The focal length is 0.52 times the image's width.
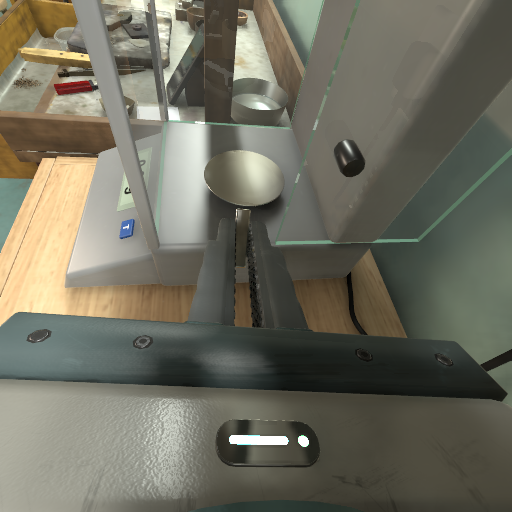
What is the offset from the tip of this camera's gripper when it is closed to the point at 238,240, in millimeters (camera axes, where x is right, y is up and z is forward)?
(-2, -4, 1)

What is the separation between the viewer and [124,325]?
0.073 m

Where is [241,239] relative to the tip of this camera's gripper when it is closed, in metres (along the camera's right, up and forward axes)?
(0.000, -0.004, 0.001)

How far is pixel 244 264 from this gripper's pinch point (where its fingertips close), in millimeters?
23

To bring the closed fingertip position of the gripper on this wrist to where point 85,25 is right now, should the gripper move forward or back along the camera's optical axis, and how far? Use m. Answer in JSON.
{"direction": "back", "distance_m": 0.093}

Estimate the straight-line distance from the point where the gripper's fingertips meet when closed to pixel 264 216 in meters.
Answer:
0.091

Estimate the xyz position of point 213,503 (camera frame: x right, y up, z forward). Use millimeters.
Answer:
(-6, -37, 42)

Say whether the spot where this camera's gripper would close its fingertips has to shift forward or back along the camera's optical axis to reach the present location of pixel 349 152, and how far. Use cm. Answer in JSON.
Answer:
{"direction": "back", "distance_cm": 3.7}

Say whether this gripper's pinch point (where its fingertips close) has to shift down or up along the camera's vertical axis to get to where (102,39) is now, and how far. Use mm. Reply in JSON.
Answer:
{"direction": "up", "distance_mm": 77}

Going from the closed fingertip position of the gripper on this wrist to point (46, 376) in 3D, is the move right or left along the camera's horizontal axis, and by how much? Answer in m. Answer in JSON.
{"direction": "left", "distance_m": 0.033}

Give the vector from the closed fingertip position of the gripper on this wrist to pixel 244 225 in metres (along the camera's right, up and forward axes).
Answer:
(0.002, 0.007, 0.002)

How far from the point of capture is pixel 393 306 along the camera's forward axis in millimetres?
354

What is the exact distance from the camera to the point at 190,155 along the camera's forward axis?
32.9 centimetres

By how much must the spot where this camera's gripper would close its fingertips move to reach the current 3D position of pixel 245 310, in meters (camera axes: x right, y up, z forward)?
(-0.001, -0.080, 0.114)

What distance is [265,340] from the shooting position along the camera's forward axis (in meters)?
0.076

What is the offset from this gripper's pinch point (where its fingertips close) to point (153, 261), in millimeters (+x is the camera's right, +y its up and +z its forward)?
(-90, -21, 65)

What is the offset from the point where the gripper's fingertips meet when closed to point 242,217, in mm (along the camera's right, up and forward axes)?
(1, 13, 2)

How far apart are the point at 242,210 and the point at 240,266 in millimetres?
42
